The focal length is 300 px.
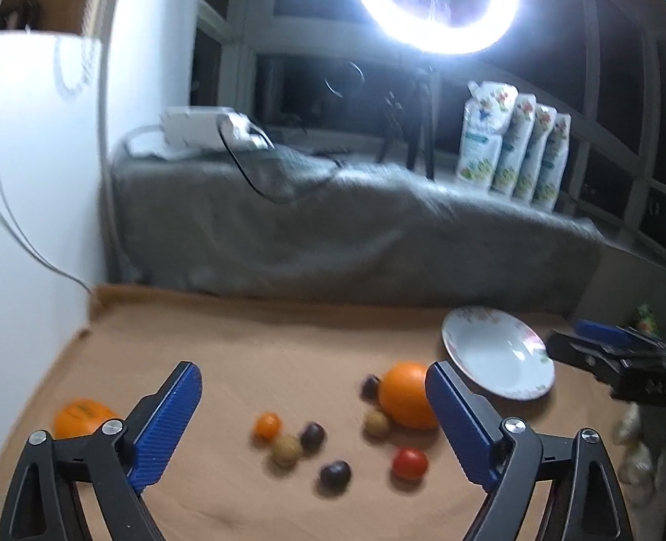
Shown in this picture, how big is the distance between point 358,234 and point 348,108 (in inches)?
34.54

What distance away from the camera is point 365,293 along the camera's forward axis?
380 mm

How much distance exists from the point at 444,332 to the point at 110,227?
47.5 cm

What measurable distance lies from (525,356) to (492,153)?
366mm

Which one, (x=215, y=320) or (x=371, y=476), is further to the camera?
(x=215, y=320)

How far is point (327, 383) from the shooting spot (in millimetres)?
302

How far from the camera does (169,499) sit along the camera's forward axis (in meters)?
0.156

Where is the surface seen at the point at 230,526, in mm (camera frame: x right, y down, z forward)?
(-73, 190, 151)

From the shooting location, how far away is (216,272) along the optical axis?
360mm

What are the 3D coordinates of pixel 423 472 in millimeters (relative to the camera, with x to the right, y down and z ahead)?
(78, 166, 199)

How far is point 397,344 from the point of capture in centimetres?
36.7

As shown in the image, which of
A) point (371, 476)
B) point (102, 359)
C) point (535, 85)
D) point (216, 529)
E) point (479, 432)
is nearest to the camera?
point (479, 432)

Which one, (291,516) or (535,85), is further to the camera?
(535,85)

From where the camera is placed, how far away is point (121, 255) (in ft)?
1.127

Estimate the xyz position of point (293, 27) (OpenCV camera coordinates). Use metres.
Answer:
(-0.119, -0.852, 0.781)

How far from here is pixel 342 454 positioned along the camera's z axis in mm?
230

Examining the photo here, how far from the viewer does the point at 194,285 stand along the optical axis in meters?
0.369

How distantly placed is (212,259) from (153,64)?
376 millimetres

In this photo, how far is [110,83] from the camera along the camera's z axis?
266 millimetres

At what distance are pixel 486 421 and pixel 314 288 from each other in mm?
309

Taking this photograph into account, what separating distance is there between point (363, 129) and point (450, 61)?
44.8cm

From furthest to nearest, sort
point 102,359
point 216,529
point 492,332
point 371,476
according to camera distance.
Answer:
point 492,332
point 102,359
point 371,476
point 216,529

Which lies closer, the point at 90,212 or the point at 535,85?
the point at 90,212
